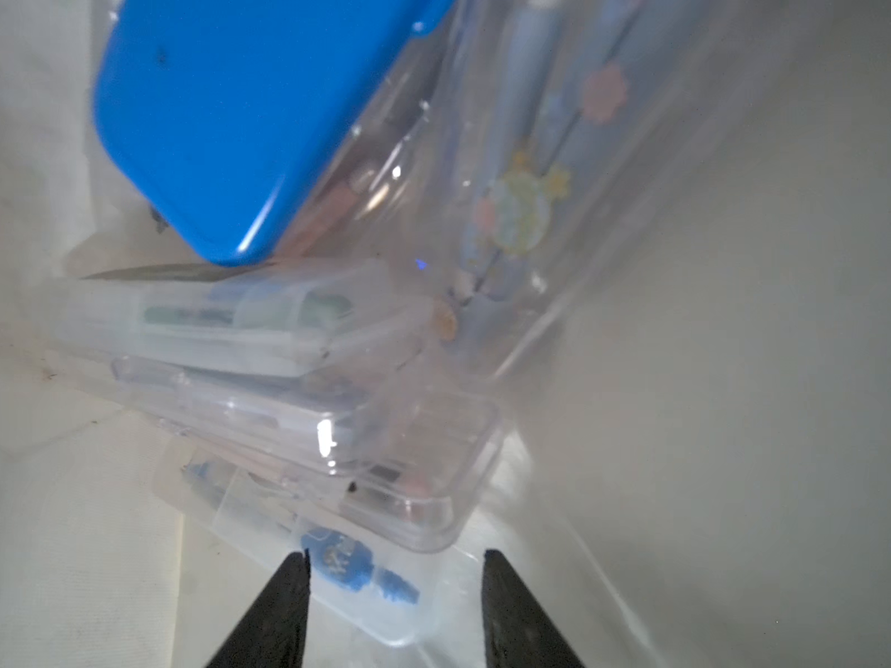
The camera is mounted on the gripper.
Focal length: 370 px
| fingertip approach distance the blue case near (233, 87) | 2.4 centimetres. |
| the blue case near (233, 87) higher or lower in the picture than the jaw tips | Higher. |
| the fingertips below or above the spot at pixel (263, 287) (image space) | Below. |
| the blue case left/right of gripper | Left. |
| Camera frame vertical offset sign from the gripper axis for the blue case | Up. |
